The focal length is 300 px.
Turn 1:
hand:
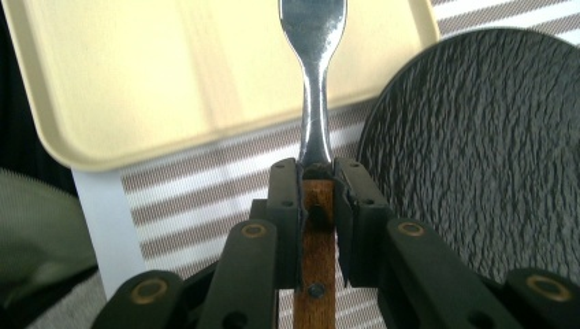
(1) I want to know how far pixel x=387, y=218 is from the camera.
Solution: 3.0 inches
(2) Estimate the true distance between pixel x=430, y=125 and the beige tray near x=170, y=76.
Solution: 7.0 inches
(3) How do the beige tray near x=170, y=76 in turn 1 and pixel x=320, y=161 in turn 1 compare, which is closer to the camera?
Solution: pixel x=320, y=161 in turn 1
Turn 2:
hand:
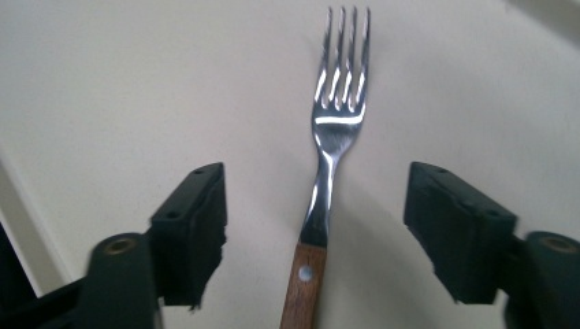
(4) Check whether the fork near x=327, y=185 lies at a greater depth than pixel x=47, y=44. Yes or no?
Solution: no
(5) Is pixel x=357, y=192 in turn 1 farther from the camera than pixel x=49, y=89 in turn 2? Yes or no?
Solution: no
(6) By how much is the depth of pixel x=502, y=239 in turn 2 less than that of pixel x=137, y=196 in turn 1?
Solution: 5.1 inches
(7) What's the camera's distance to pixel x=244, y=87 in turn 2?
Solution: 6.2 inches
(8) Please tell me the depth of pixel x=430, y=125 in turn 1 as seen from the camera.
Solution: 7.8 inches
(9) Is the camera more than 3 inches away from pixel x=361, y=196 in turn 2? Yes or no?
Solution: yes
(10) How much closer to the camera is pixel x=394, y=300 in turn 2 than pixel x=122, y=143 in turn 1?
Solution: 2.8 inches
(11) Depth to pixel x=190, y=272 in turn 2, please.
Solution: 2.6 inches
